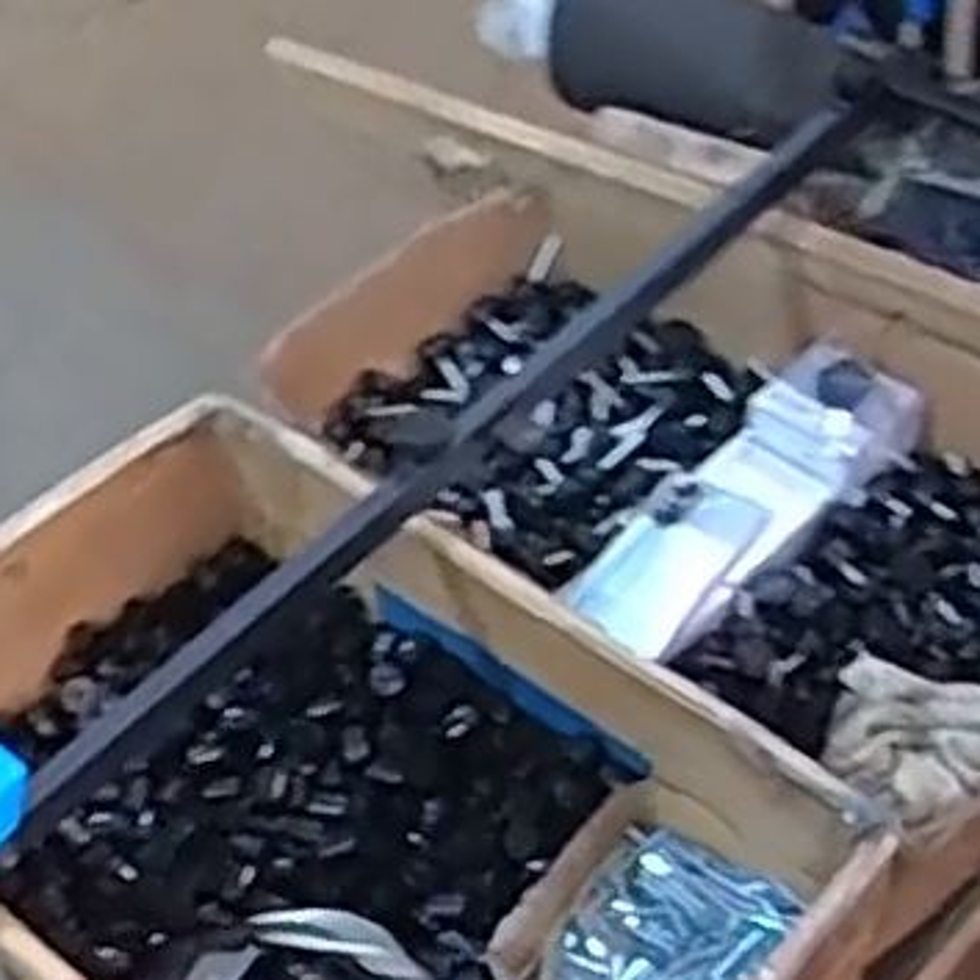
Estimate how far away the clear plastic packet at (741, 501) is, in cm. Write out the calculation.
Endpoints: (597, 629), (886, 374)
Physical span ~ 25.1 cm
Apparent span = sqrt((886 - 597)**2 + (629 - 374)**2) = 385 px
Focal length ~ 1720 px
Distance from the camera = focal length * physical span / apparent span = 1720 * 25.1 / 385 = 112.1 cm
